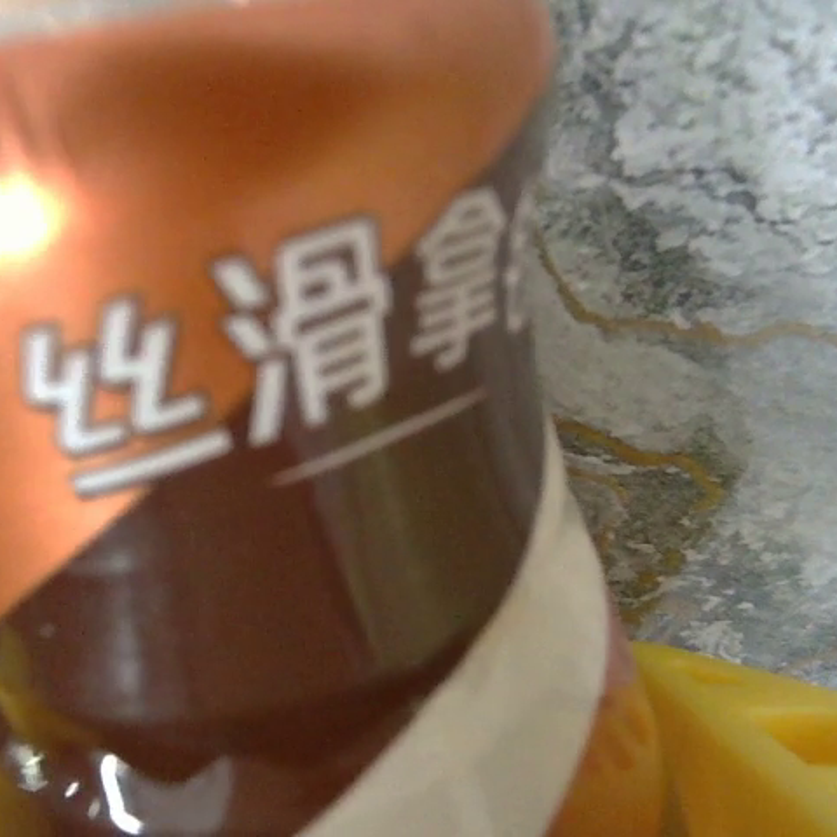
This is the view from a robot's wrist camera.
> The coppery bottle at pixel <239, 401> is the target. How far do I shift sideways and vertically to align?
0.3 inches left and 1.9 inches up.
> The coppery bottle at pixel <239, 401> is how far from the camera?
2.2 inches.
